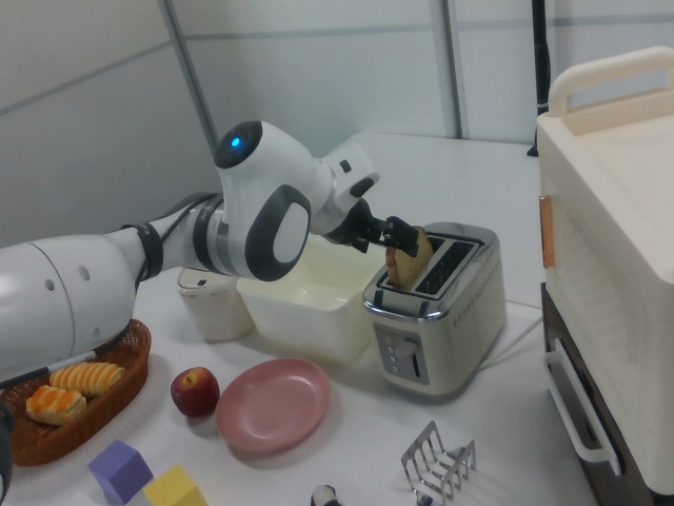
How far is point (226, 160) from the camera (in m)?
0.71
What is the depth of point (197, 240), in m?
0.76
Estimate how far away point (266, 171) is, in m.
0.72
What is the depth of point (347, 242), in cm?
87.8
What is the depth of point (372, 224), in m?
0.88
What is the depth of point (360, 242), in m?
1.00
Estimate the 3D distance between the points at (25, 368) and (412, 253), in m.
0.56
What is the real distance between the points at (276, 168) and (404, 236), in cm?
24.1
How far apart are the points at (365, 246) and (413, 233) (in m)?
0.13
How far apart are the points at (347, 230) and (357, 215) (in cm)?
2.4
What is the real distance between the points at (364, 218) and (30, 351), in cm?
46.6
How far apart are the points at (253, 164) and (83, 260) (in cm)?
22.3
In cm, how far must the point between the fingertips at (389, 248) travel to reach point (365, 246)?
4.3
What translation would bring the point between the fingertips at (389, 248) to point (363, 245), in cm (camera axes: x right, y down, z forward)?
-3.8, -0.5, 2.1
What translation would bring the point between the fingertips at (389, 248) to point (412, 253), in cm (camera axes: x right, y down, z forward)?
3.1, 0.8, -4.0
